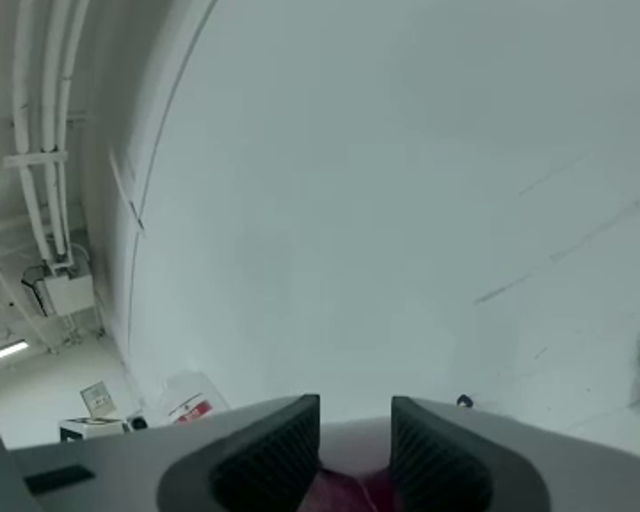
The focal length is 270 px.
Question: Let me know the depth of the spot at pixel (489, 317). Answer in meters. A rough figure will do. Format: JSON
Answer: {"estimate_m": 0.38}

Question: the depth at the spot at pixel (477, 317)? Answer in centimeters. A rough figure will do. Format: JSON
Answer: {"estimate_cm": 39}

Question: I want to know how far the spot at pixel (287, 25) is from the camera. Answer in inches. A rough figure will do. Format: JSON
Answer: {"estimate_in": 20}

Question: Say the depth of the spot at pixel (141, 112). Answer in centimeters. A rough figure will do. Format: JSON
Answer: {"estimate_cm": 121}

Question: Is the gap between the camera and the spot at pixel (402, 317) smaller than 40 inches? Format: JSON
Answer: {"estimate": true}

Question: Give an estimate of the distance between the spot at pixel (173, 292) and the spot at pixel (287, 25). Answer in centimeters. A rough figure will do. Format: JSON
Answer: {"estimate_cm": 119}

